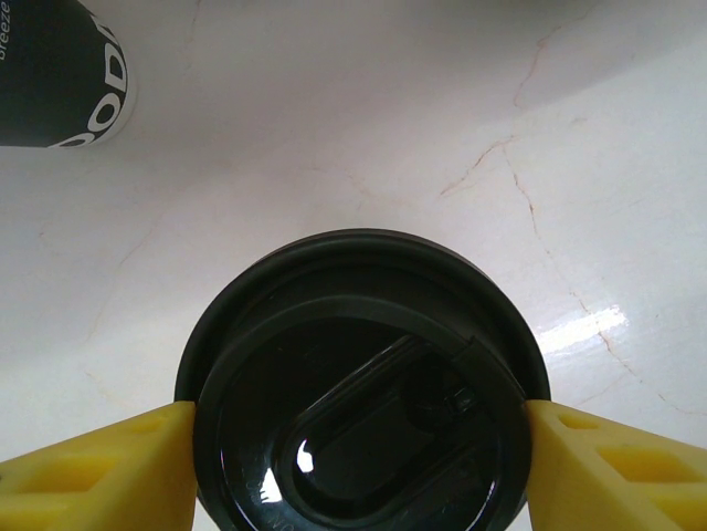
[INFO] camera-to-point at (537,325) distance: 21.8 cm
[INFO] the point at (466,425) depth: 9.2 cm
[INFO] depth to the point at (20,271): 23.0 cm
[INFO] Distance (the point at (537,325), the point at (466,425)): 14.3 cm
